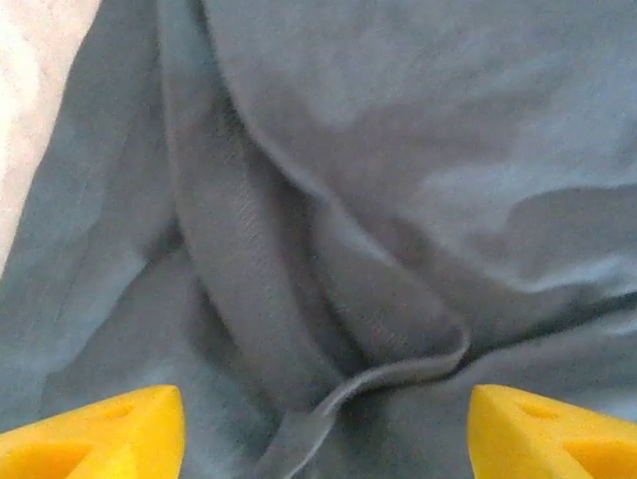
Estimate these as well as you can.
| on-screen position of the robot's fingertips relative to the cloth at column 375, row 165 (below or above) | below |
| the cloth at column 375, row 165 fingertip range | 8.3 centimeters |
